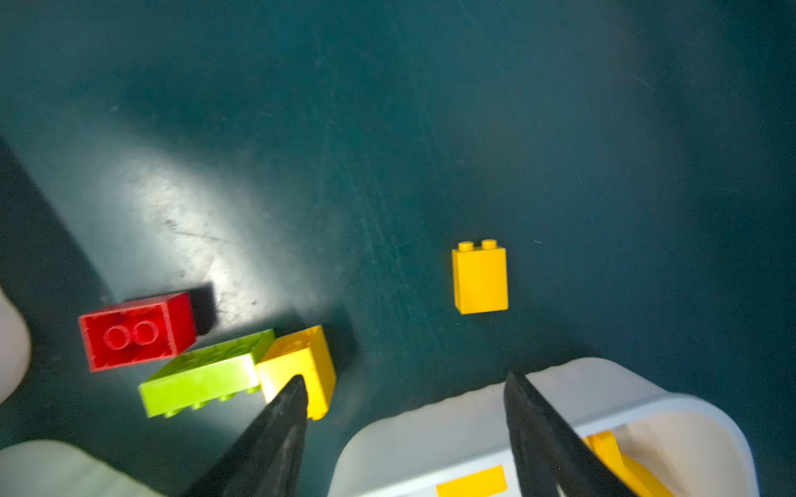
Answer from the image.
**Question:** Trimming a strip off just one side edge, which side, left or right, would you crop to cut out the lime green lego @ (214, 371) but keep the yellow brick @ (479, 263)?
**Answer:** left

**Question:** The arm sets a ruler down so it separates the yellow brick @ (479, 263) from the lime green lego @ (214, 371). Which side of the ruler is the yellow brick @ (479, 263) on in the image, left or right?
**Answer:** right

